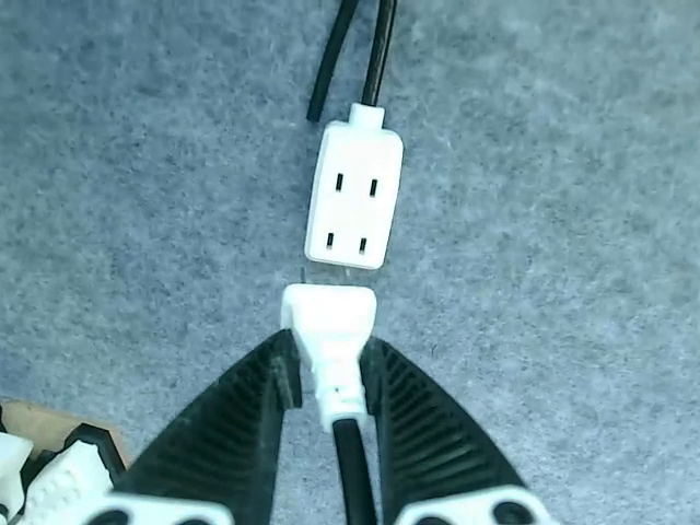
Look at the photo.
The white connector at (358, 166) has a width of 2.9 cm.
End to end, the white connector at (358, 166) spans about 5.6 cm.
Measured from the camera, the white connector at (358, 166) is 16.7 cm away.
